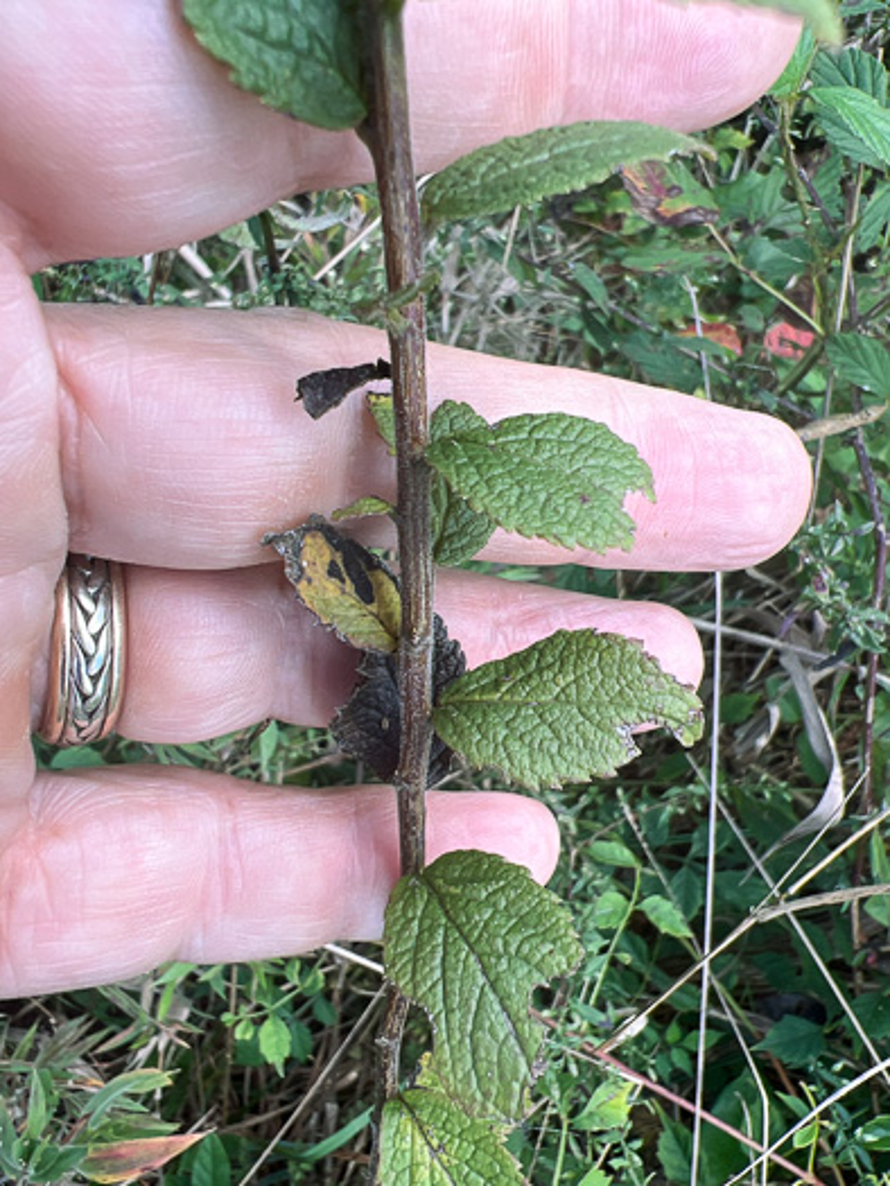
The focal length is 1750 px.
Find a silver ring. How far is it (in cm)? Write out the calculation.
Location: (86, 653)
Edge pixels: (75, 744), (96, 559)
Apparent size = sqrt((96 - 75)^2 + (744 - 559)^2) = 186 px
True size: about 2.3 cm
Distance from the camera = focal length * true size / apparent size = 1750 * 2.3 / 186 = 21.6 cm
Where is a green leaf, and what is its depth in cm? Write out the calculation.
Location: (547, 166)
Edge pixels: (423, 197), (699, 141)
Apparent size = sqrt((699 - 423)^2 + (197 - 141)^2) = 282 px
True size: about 2.6 cm
Distance from the camera = focal length * true size / apparent size = 1750 * 2.6 / 282 = 16.1 cm
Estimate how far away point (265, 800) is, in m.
0.231
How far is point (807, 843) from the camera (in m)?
0.245
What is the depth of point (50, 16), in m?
0.166
